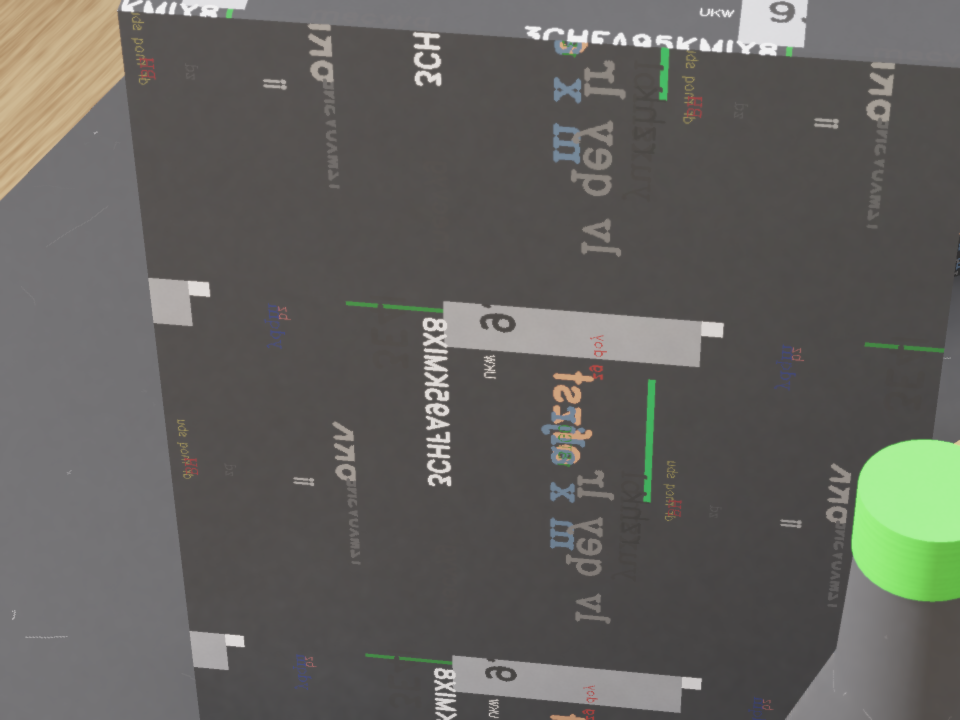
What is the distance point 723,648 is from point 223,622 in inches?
5.46

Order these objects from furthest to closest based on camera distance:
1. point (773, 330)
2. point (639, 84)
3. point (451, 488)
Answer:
point (451, 488) → point (773, 330) → point (639, 84)

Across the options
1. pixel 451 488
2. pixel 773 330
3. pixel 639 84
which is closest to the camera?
pixel 639 84

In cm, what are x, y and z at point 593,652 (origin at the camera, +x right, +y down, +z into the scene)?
(3.1, 8.0, 75.3)

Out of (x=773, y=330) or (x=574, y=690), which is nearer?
(x=773, y=330)

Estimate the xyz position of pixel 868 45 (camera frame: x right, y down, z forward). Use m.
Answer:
(0.087, -0.070, 0.618)

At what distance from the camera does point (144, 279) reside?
0.978 metres

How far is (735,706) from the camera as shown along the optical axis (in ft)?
2.492

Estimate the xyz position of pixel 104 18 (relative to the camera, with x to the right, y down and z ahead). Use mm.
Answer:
(-380, -345, 2787)

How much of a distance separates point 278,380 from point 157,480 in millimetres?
208

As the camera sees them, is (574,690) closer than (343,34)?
No

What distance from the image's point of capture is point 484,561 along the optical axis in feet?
2.413

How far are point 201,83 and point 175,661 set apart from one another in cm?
25.3

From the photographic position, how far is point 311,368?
698 millimetres

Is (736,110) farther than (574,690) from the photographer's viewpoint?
No

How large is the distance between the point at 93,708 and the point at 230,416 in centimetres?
15.4

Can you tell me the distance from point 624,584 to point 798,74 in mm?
172

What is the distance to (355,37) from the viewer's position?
0.629 metres

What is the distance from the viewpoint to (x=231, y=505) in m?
0.734

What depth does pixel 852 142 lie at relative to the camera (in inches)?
24.78

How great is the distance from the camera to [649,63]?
24.51 inches

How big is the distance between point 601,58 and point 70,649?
0.311 metres

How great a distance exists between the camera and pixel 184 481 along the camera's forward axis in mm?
731
